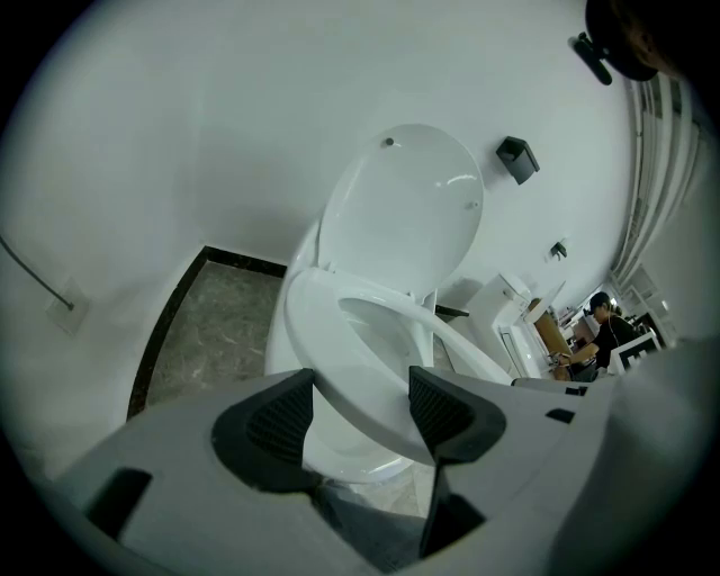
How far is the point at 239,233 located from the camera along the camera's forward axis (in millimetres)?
651

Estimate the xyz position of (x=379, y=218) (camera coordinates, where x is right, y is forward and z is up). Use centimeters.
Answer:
(4.6, 36.4, 15.2)

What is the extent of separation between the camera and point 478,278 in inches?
42.40

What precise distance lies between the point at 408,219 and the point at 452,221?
0.116 metres

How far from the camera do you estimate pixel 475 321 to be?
926 mm

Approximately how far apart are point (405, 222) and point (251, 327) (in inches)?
27.09

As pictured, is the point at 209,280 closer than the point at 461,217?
No

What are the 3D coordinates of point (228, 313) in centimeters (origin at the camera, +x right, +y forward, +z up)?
(-55.1, 61.6, -11.3)

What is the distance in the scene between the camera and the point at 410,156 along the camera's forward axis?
0.955 feet

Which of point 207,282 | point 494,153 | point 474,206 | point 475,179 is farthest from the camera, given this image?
point 207,282

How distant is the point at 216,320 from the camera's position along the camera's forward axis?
1.877 ft

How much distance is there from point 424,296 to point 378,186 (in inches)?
12.67

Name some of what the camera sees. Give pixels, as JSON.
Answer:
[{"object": "seat", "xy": [338, 360]}]

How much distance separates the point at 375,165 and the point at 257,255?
70.5 centimetres

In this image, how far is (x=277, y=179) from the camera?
1.711ft

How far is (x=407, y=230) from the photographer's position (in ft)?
1.263

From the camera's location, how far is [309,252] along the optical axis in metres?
0.374

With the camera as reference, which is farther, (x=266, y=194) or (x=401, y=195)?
(x=266, y=194)
